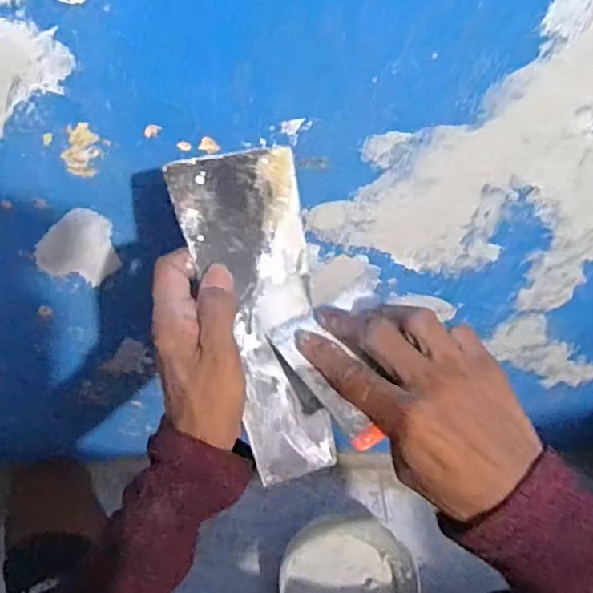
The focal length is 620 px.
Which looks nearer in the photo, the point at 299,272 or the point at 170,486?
the point at 170,486

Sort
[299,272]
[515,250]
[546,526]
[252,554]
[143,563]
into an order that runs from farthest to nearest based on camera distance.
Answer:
[252,554] > [515,250] > [299,272] > [143,563] > [546,526]

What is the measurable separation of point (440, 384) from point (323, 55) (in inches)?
8.93

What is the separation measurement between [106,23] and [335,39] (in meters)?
0.144

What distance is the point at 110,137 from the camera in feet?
1.481

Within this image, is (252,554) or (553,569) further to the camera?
(252,554)

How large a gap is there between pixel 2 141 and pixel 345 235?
0.290m

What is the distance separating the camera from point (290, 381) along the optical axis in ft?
1.333

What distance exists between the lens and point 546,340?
0.736m

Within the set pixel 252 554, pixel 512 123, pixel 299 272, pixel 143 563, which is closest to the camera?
pixel 143 563

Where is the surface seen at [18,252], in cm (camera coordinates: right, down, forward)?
(-24.8, -4.0, 53.8)

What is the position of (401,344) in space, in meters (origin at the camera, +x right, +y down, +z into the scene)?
(0.059, 0.027, 0.351)

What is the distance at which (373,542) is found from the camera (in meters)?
0.909

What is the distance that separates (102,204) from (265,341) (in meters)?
0.206

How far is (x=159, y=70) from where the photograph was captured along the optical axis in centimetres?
40.9

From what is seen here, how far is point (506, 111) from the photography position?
45.8cm

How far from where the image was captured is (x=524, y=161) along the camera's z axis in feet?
1.639

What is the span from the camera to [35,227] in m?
0.517

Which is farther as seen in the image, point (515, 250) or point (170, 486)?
point (515, 250)

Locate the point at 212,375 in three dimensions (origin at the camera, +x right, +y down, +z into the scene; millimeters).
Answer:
(-50, 47, 364)

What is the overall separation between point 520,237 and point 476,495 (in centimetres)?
31.9

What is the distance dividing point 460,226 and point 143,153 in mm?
282

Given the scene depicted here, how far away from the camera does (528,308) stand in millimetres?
673
